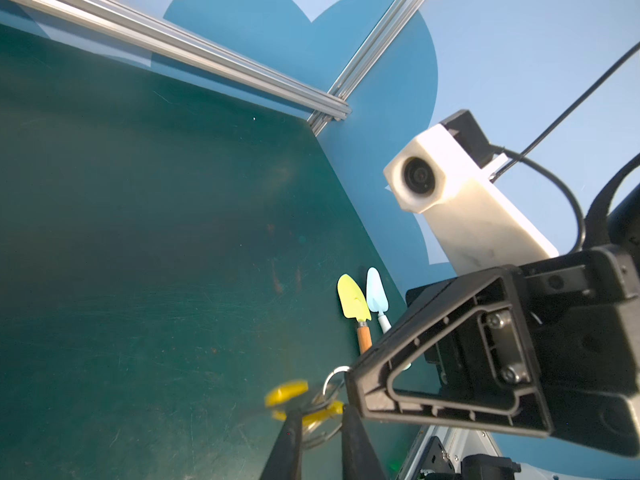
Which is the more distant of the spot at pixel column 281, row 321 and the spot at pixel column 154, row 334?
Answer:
spot at pixel column 281, row 321
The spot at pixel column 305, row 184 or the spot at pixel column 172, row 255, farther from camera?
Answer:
spot at pixel column 305, row 184
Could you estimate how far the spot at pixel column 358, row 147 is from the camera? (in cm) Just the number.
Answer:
69.4
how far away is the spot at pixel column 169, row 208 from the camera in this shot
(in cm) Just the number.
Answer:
35.6
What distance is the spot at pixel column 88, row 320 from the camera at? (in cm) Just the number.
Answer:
24.9
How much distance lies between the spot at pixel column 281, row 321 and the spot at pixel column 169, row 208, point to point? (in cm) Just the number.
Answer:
20.6
